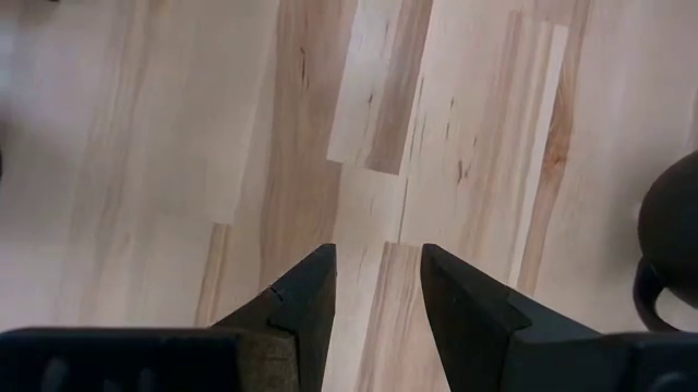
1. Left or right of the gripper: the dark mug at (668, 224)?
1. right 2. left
1
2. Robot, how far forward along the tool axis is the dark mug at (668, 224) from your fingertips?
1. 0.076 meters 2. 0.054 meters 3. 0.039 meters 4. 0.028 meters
1
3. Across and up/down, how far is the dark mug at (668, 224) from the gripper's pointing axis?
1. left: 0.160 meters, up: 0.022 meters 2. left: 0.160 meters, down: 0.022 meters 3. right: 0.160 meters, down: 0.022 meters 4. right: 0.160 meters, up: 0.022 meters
3
